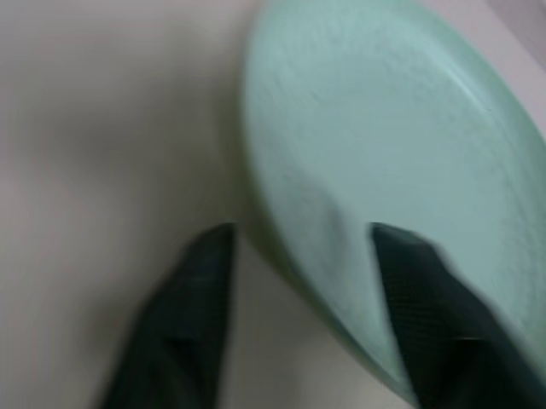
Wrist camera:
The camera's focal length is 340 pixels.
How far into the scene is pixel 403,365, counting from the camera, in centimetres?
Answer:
8.0 cm
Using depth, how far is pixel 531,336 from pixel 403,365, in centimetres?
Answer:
12.4 cm
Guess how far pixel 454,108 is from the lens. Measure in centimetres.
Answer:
19.7 cm
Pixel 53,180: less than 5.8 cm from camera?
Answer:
no
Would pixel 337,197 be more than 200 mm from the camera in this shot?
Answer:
no
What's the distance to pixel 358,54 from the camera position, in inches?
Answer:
6.7 in
